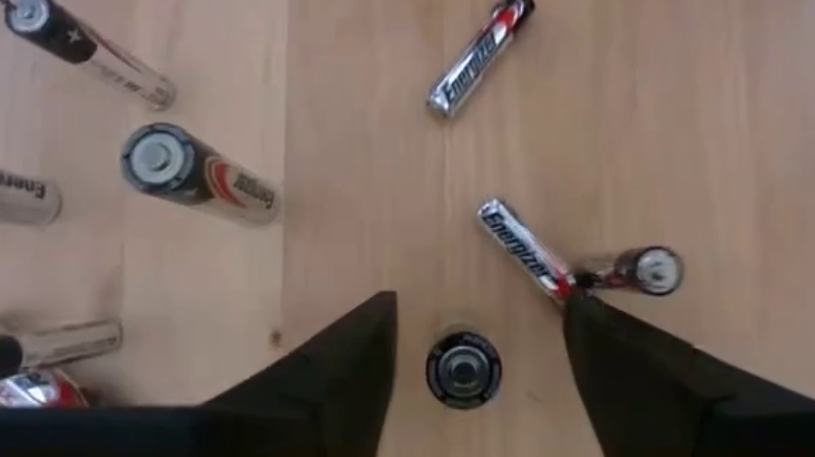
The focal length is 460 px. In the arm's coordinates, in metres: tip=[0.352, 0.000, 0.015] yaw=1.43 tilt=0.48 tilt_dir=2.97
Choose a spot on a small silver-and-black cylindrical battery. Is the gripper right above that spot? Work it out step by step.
Small silver-and-black cylindrical battery: pixel (463, 367)
Spot straight below the gripper: (482, 306)
Gap right in the picture ≈ -0.007 m
Gap up in the picture ≈ -0.016 m
Picture right, in the arm's axes = (cos(yaw), sin(yaw)) = (cos(1.43), sin(1.43)) = (0.140, 0.990)
Picture up, in the arm's axes = (-sin(yaw), cos(yaw)) = (-0.990, 0.140)
Move = gap right * picture right + gap up * picture up = -0.007 * (0.140, 0.990) + (-0.016) * (-0.990, 0.140) = (0.015, -0.009) m
Goal = tip + move = (0.352, 0.000) + (0.015, -0.009) = (0.367, -0.009) m
Length of the move = sqrt(0.015^2 + (-0.009)^2) = 0.017 m
Lined up (within 0.02 m)? 0.017 < 0.02, so yes
